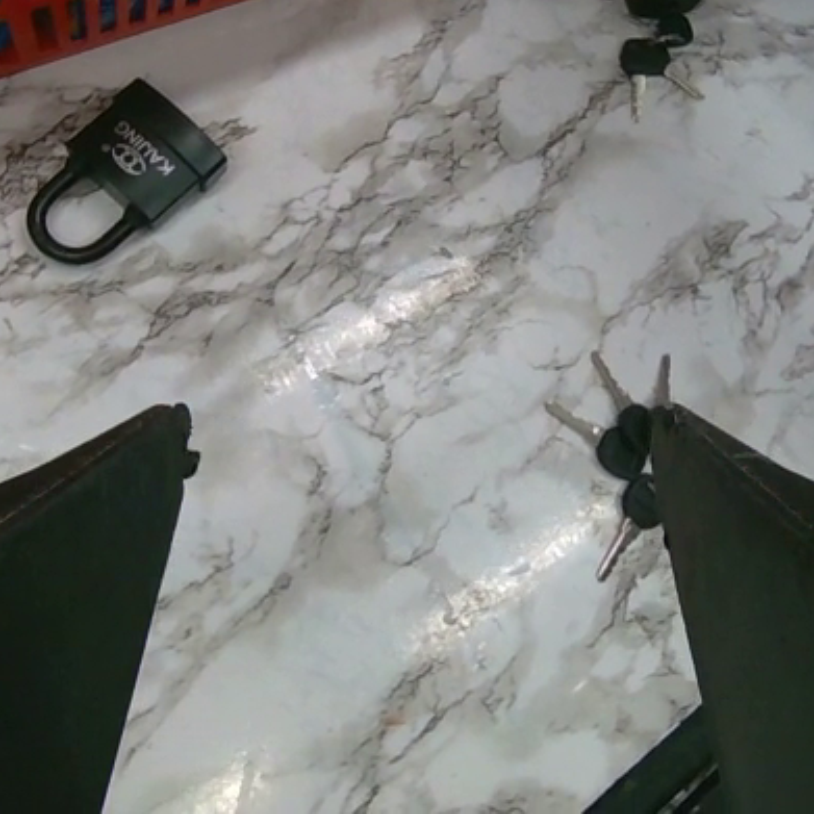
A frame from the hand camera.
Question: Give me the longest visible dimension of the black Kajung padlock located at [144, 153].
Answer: Approximately 8.8 cm.

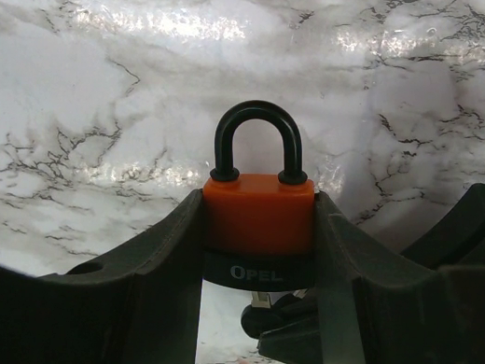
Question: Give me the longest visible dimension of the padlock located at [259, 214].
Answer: Approximately 6.9 cm.

